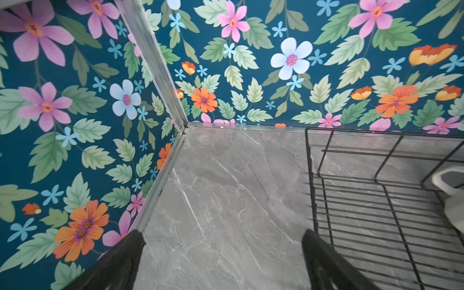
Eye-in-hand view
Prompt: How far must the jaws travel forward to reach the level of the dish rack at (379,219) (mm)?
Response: Something like 157 mm.

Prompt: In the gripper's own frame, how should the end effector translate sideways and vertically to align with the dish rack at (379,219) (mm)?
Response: It's 301 mm right and 171 mm down.

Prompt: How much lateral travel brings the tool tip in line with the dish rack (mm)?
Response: From here, 301 mm right.

